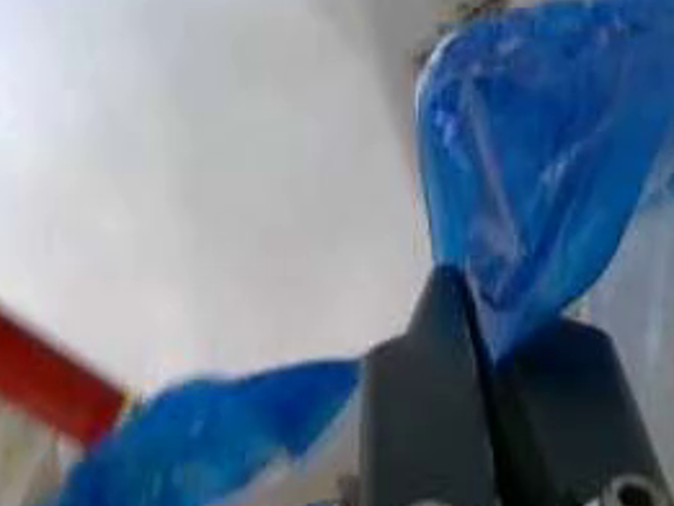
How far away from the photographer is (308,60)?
0.570m

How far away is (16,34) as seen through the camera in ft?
2.063

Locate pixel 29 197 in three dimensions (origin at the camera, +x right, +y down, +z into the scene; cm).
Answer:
(-28.0, -3.7, 78.4)

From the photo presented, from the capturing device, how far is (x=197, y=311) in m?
0.851

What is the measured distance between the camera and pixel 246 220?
2.345 ft

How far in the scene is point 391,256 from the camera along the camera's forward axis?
0.697 metres

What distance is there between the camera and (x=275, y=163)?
65.3cm

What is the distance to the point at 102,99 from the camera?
65.5 cm

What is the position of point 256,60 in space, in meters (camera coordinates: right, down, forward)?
(-0.054, -0.098, 0.583)

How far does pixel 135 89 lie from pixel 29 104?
0.104 meters

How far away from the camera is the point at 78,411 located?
3.499 feet

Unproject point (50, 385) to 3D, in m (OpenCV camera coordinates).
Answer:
(-0.352, 0.123, 1.046)

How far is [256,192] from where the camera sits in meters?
0.684
